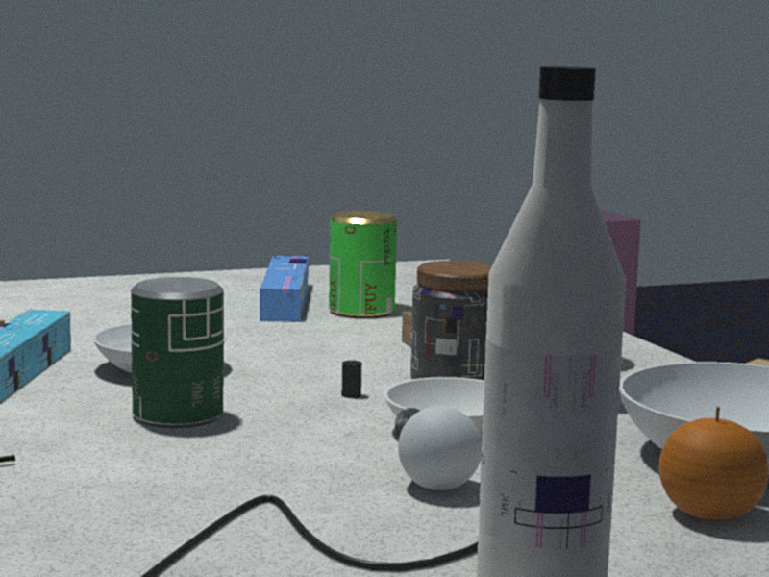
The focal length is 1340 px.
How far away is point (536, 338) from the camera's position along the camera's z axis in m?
0.721

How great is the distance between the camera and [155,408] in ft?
3.494

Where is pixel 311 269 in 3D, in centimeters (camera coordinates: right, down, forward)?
(-9.4, -2.4, 174.6)

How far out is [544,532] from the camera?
0.740m

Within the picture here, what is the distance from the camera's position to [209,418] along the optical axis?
1078 mm

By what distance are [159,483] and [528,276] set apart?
35.6 centimetres

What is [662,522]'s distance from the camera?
895 mm

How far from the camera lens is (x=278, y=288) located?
4.727 ft

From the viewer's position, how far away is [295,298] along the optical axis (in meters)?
1.442

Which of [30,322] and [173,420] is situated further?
[30,322]

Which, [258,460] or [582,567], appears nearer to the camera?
[582,567]

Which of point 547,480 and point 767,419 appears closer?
point 547,480

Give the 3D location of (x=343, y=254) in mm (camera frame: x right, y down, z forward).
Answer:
(-44, -37, 1460)

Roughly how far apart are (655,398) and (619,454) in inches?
2.88

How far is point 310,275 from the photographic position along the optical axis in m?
1.707

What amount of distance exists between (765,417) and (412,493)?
0.326 meters

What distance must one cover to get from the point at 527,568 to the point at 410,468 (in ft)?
0.632

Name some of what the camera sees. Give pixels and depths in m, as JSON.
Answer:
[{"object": "jar", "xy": [450, 319], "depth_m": 1.169}, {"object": "bottle", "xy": [553, 360], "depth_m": 0.721}]
